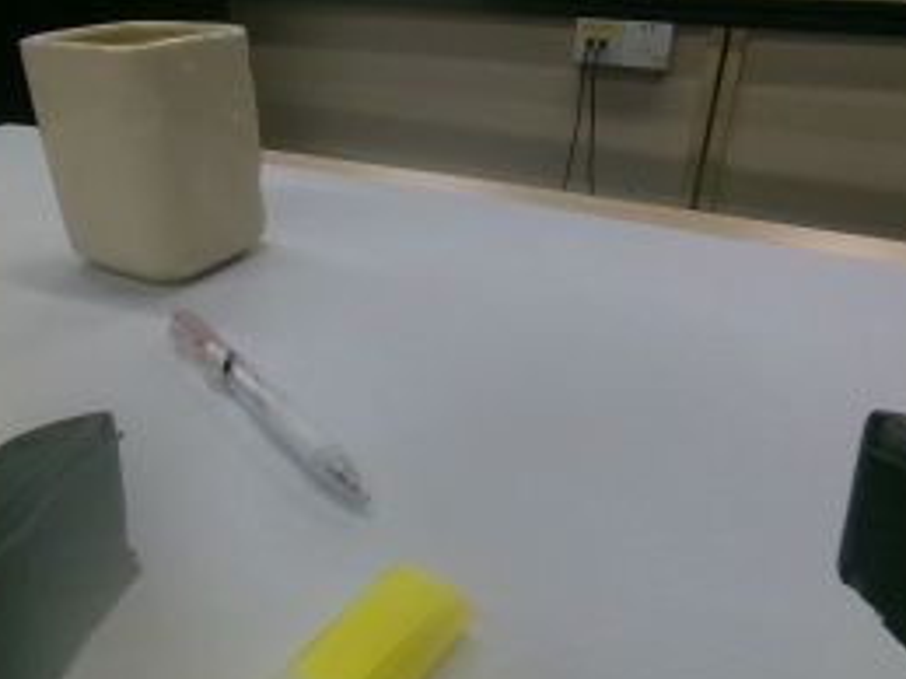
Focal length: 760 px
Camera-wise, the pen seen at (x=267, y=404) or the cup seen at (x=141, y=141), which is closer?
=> The pen is nearer.
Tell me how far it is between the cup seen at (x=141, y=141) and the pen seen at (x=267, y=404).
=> About 14.4 cm, straight-line.
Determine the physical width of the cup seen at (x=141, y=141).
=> It measures about 9.5 cm.
